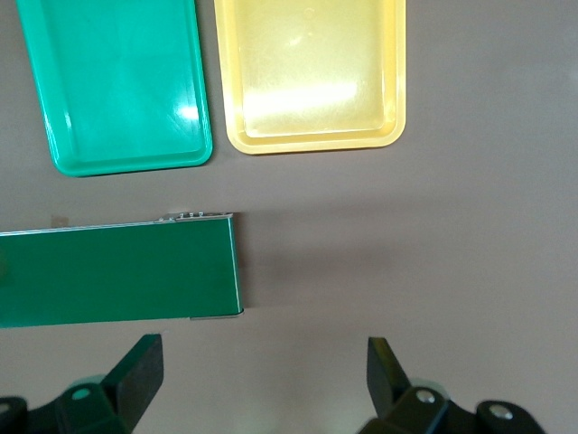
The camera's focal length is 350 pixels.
In this picture, how far from the camera is the yellow tray at (312, 71)?
[1] 29.7 in
[2] 42.7 in
[3] 61.2 in
[4] 20.7 in
[4]

Let me know the depth of the green tray at (117, 80).
[1] 21.1 in
[2] 33.9 in
[1]

What's the distance to the spot at (57, 42) from the camera position?
[1] 20.7 in
[2] 30.5 in
[1]

How far back from the lens is the long dark-green conveyor belt at (117, 270)?
[1] 11.7 in
[2] 20.6 in
[2]

Need depth of the spot at (168, 316) from the camera.
[1] 21.1 in
[2] 12.0 in
[3] 37.0 in
[1]

Estimate the distance from the camera to the spot at (476, 262).
[1] 38.9 in
[2] 22.8 in
[2]

Checking: how far is the spot at (270, 383) from the long dark-green conveyor belt at (117, 270)?
[1] 24.5 in
[2] 45.6 in
[3] 7.1 in
[4] 13.1 in
[4]

